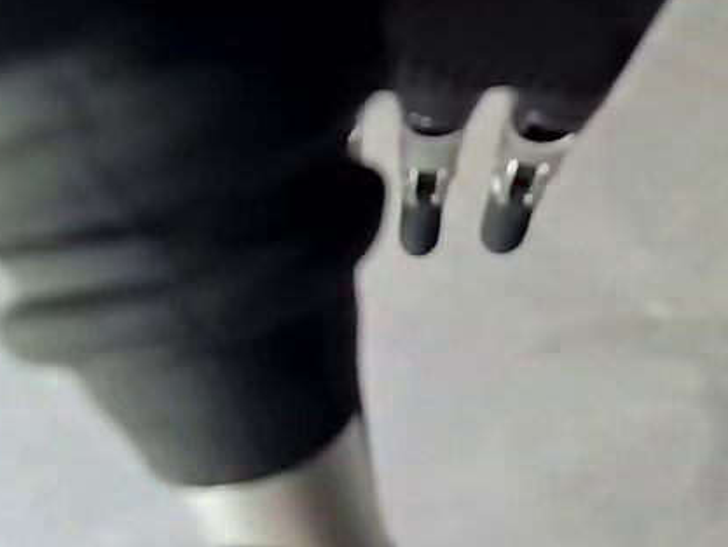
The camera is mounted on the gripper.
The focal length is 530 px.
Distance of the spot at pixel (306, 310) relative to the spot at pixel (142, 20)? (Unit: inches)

~1.3 inches

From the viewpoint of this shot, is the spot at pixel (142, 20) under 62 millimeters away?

Yes

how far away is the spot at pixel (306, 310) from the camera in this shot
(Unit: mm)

Around 64 millimeters.

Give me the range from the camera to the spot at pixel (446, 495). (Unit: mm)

I'd say 271 millimeters.

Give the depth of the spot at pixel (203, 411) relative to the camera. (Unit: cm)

Roughly 6.3 centimeters from the viewpoint.

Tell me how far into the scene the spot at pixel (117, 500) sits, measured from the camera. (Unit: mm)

Around 262 millimeters.

